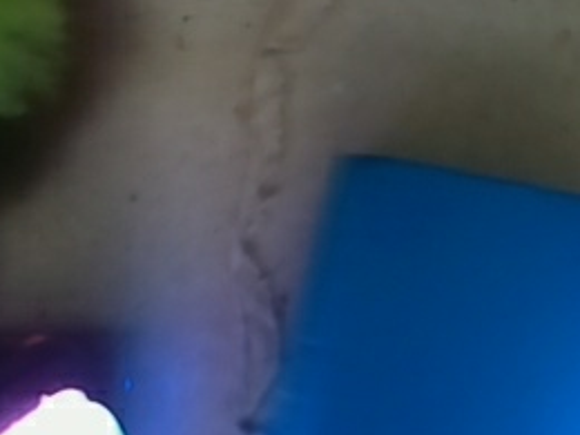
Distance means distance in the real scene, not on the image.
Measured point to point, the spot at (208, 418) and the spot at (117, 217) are 24 millimetres apart.
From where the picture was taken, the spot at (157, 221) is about 83 millimetres away.
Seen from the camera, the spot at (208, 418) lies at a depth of 83 millimetres.
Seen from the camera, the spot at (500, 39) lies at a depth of 82 millimetres.
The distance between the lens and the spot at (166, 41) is 82 millimetres.
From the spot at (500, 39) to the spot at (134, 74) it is 42 millimetres.
